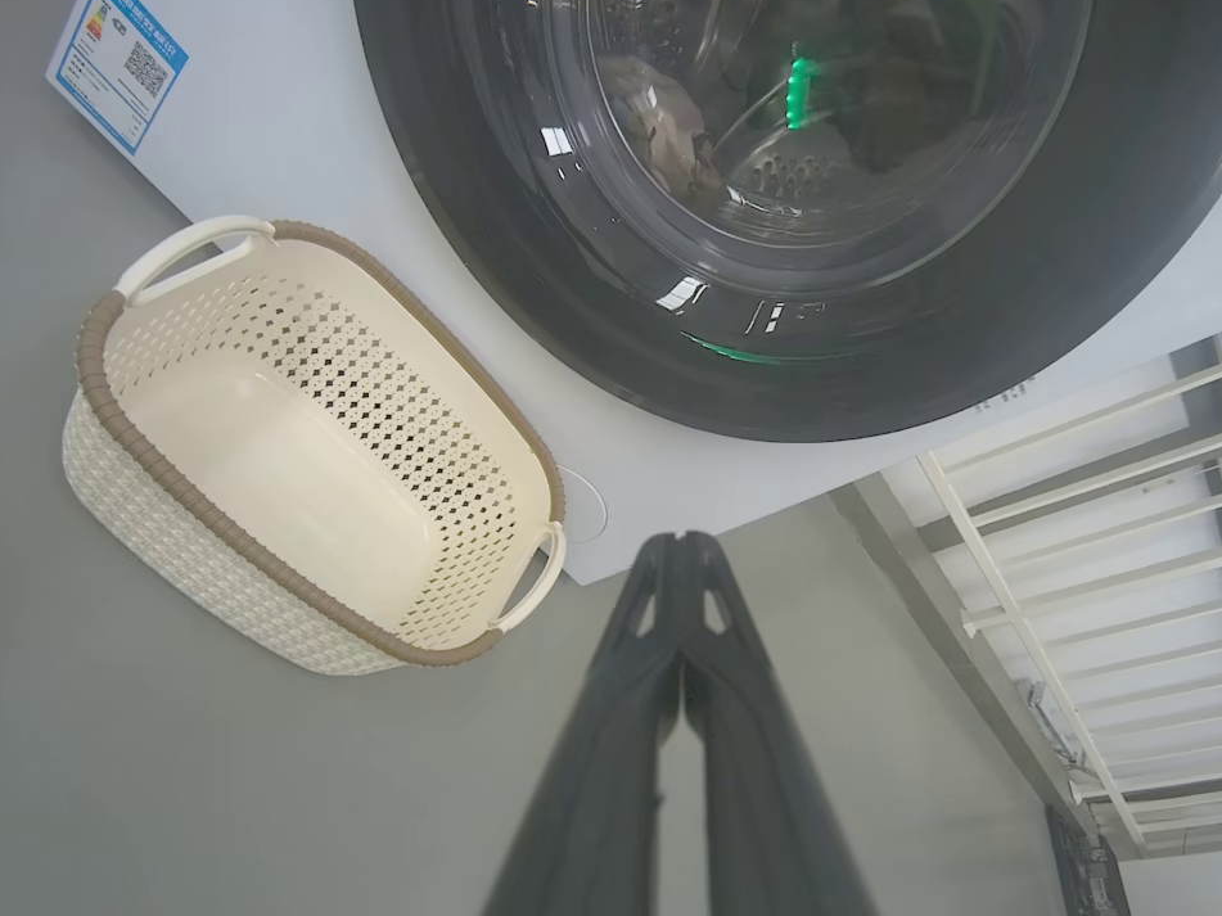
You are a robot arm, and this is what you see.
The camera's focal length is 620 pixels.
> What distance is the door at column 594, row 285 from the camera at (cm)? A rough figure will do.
Depth: 39 cm.
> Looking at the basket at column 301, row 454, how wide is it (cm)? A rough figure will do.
Roughly 28 cm.
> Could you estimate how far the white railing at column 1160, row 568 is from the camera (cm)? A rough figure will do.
It's about 154 cm away.
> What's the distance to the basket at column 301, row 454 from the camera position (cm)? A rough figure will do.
Roughly 49 cm.
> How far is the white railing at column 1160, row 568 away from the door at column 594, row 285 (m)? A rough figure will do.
roughly 1.73 m
